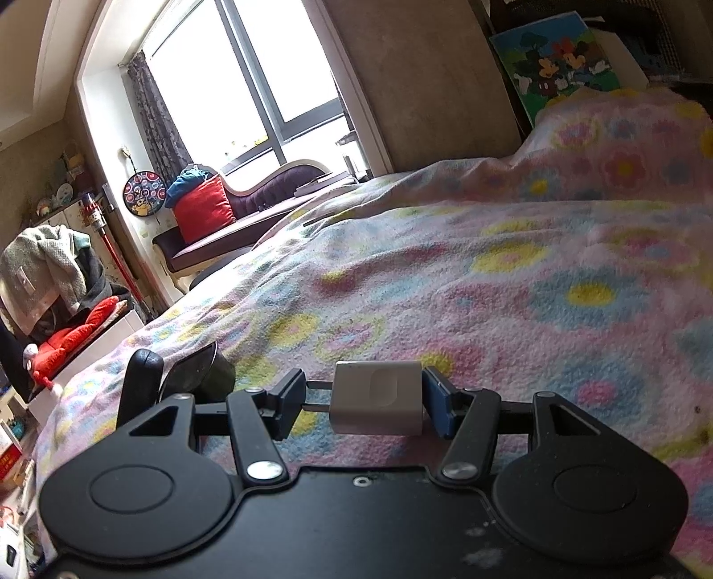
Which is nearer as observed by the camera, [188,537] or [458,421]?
[188,537]

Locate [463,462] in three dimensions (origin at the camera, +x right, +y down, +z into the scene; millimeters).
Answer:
(20, 34, 59)

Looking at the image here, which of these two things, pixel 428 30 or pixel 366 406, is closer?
pixel 366 406

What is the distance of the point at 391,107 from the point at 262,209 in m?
1.276

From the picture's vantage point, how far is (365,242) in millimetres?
416

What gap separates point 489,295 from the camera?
0.652 ft

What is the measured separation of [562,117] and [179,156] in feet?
8.564

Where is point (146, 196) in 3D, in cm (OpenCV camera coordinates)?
(-166.1, -74.6, 204.9)

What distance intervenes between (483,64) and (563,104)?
0.257m

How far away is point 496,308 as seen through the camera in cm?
18.7

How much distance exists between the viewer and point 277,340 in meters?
0.287

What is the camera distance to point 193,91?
196.6 centimetres

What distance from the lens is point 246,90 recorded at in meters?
1.851

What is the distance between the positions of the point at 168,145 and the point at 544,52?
262.0cm

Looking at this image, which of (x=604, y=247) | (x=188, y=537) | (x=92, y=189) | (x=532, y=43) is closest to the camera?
(x=188, y=537)

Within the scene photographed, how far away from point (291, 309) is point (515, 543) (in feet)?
0.987

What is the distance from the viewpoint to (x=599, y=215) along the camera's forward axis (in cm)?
24.6

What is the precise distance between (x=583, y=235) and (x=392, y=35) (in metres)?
0.723

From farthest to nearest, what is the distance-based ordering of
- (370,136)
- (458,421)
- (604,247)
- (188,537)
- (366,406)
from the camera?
1. (370,136)
2. (604,247)
3. (366,406)
4. (458,421)
5. (188,537)

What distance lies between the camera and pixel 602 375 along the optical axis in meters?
0.114

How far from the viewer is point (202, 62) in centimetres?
181.4

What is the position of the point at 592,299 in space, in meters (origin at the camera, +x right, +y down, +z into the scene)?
(0.125, 0.003, 0.152)

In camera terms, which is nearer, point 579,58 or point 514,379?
point 514,379
